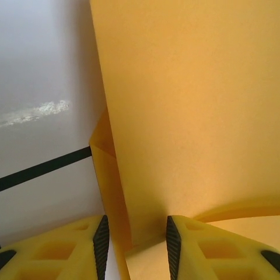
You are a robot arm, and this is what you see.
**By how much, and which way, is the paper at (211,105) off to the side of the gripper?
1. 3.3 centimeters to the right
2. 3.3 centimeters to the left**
1.

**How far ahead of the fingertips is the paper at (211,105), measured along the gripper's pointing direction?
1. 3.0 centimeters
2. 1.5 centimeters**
1.

